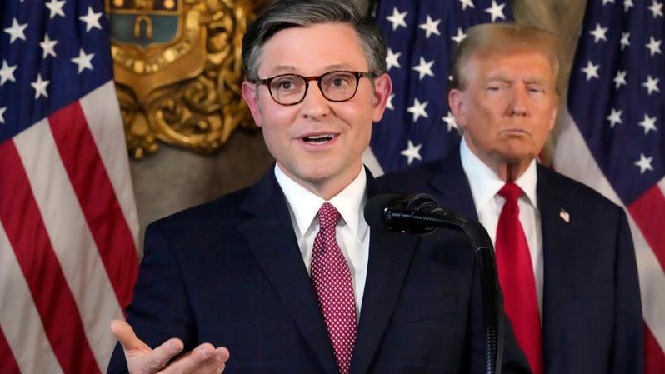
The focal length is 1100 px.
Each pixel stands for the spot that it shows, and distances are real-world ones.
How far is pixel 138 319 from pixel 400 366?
0.49 m

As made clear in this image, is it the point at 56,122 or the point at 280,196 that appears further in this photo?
the point at 56,122

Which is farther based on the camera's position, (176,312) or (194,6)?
(194,6)

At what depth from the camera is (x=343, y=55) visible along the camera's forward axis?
2180mm

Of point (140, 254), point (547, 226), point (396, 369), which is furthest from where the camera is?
point (140, 254)

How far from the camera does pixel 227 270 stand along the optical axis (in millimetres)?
2100

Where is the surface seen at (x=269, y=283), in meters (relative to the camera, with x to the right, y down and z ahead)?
(-0.12, 0.18, 2.07)

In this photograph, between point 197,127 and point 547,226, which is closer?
point 547,226

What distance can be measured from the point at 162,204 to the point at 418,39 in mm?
1071

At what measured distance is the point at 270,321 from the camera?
2029 millimetres

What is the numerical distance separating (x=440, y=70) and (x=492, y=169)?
29.8 inches

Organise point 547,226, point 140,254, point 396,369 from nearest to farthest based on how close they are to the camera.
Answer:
point 396,369 < point 547,226 < point 140,254

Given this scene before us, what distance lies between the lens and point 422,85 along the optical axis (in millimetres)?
3879

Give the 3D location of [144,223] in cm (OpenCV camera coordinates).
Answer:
(-65, 13, 382)

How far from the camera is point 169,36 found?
3.69 metres

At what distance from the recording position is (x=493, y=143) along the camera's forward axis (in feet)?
10.6

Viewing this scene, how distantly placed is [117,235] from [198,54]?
2.21 ft

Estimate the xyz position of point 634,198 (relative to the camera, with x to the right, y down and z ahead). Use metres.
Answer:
(1.09, 0.04, 3.97)

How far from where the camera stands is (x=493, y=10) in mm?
3955

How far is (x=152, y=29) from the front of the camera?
3676 millimetres

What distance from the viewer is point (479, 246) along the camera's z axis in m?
1.59

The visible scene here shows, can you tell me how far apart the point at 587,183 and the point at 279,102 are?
2.14 meters

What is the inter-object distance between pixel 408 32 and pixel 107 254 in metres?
1.31
